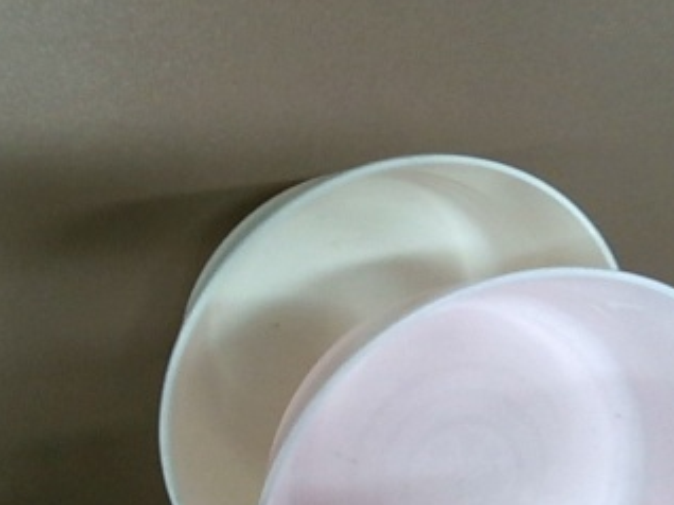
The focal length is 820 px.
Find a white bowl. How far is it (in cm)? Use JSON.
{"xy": [323, 310], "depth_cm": 22.5}
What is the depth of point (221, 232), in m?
0.215
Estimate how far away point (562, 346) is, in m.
0.197
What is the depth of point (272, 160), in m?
0.216
